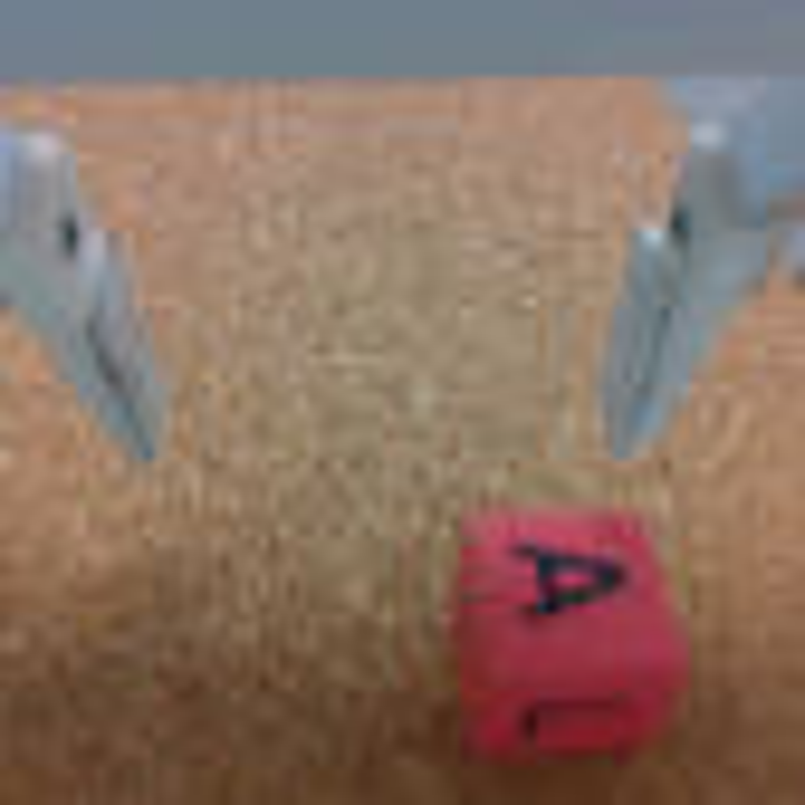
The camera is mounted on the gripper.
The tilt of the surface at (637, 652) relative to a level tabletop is 11 degrees.
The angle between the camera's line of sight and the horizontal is 47 degrees.
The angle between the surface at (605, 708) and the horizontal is 89 degrees.
